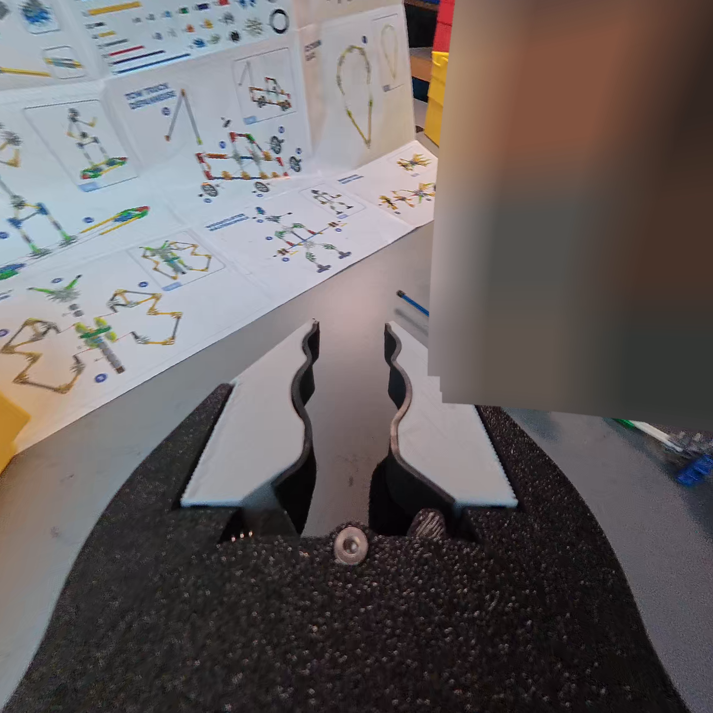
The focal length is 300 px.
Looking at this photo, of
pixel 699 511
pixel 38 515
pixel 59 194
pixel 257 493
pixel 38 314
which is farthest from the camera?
pixel 59 194

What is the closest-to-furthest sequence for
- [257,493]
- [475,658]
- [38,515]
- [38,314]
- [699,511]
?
[475,658] → [257,493] → [38,515] → [699,511] → [38,314]

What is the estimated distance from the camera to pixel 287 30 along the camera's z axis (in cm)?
29.1

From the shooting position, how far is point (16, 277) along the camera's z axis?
0.230 metres

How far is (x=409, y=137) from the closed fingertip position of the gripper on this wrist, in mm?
451

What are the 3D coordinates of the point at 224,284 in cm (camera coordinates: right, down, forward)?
(-11.2, -6.1, 25.6)

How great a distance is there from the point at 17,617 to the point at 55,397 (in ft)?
0.358

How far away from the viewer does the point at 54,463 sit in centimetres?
16.0

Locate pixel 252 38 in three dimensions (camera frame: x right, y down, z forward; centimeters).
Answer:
(-9.6, -29.4, 27.6)

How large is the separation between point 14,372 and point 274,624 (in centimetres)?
24.9

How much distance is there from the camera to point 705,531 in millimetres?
177

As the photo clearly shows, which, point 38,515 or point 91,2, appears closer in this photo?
point 38,515

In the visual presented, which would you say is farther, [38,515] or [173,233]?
[173,233]

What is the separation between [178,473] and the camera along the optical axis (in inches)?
2.69

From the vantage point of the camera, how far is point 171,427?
0.587 ft

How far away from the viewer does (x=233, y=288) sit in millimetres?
254

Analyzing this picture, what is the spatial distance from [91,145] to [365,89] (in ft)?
1.034

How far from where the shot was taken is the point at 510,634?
43 mm

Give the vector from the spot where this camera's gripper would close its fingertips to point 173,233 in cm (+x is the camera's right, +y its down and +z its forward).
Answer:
(-17.5, -10.3, 13.3)

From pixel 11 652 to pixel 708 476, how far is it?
1.246 feet

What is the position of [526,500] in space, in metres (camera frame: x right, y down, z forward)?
(0.036, 0.031, 0.064)

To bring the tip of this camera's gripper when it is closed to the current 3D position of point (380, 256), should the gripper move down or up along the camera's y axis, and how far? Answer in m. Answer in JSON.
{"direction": "up", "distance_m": 0.088}

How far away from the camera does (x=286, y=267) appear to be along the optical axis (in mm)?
278

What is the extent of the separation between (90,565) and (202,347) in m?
0.180

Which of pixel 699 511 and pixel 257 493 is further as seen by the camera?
pixel 699 511

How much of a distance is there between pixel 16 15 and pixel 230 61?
144 millimetres

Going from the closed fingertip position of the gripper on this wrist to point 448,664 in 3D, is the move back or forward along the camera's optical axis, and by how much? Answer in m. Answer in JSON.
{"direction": "back", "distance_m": 0.113}
